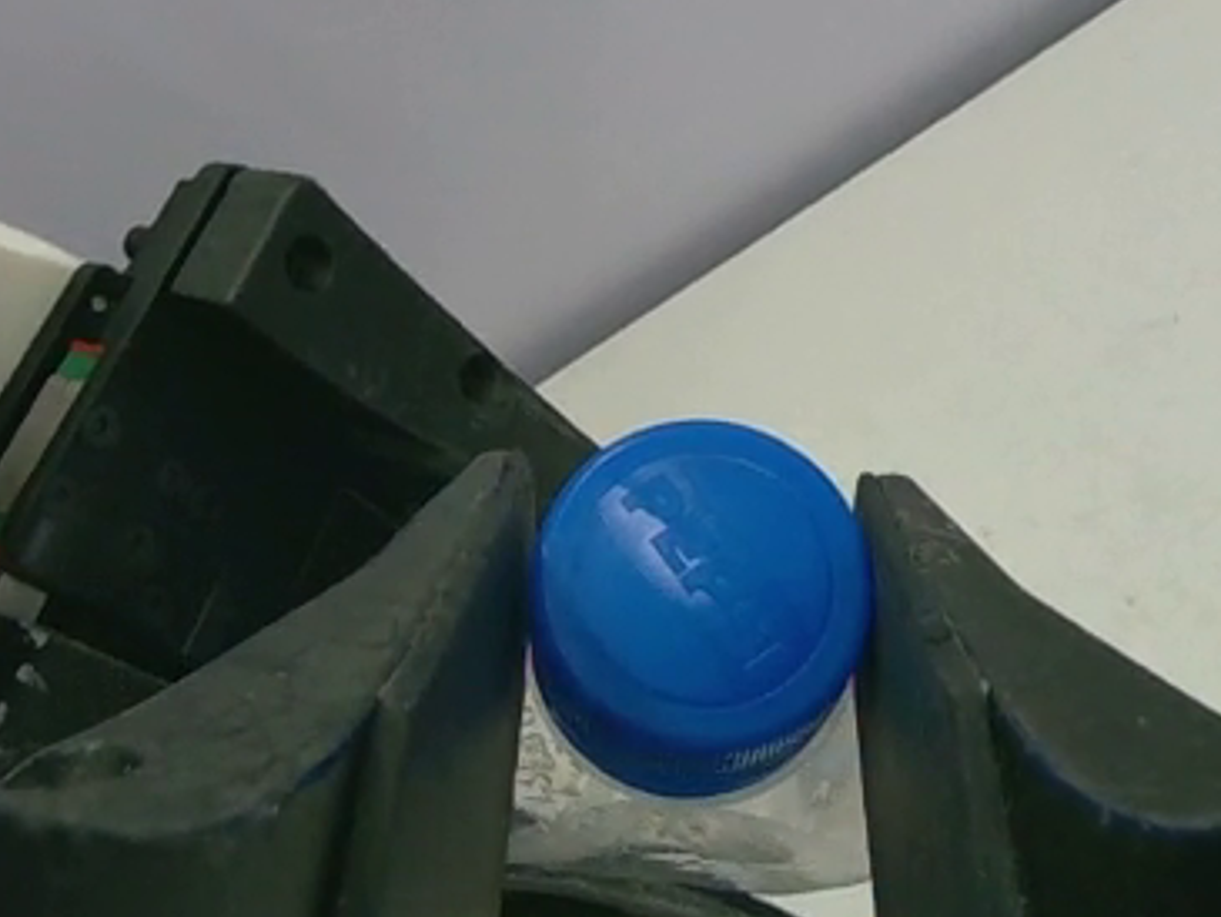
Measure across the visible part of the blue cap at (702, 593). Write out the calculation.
Physical size ≈ 3.2 cm
Edges: (702, 423), (702, 794)
Apparent size = 794 − 423 = 371 px
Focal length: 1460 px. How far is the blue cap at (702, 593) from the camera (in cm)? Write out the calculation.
Depth = focal length × physical size ÷ apparent size = 1460 × 3.2 ÷ 371 = 12.6 cm
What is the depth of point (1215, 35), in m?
0.852
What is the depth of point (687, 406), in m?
0.768
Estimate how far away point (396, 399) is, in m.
0.204
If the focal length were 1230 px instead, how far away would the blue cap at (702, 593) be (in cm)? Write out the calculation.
Depth = focal length × physical size ÷ apparent size = 1230 × 3.2 ÷ 371 = 10.6 cm
